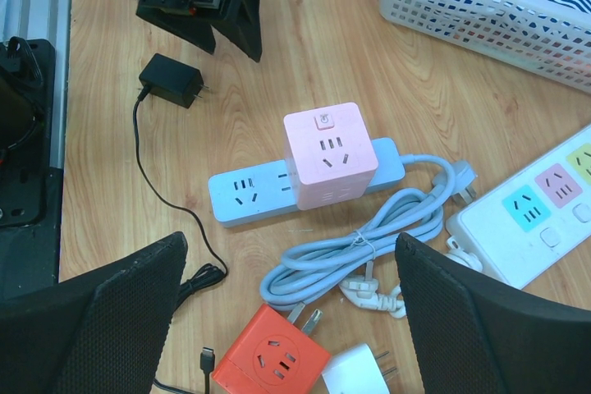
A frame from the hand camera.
<question>To crop away whatever lies beyond the white power strip near column 538, row 215, on the side opposite the pink cube socket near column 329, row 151, which edge of the image would you trim, left or right?</question>
<answer>right</answer>
<question>Splitting the image with a vertical line between the white power strip near column 538, row 215 and the black plug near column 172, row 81, is the black plug in the right or left part?</question>
<answer>left</answer>
<question>If the arm must grab whichever item is horizontally nearer the right edge of the image, which does it take, the black plug or the pink cube socket?</question>
<answer>the pink cube socket</answer>
<question>Trimming the image from the bottom edge upward, which of the white power strip near column 538, row 215 or the black plug stays visible longer?</question>
<answer>the black plug</answer>
<question>If pixels are streamed from the bottom row upward, does the black plug arrive before the pink cube socket?</question>
<answer>no</answer>
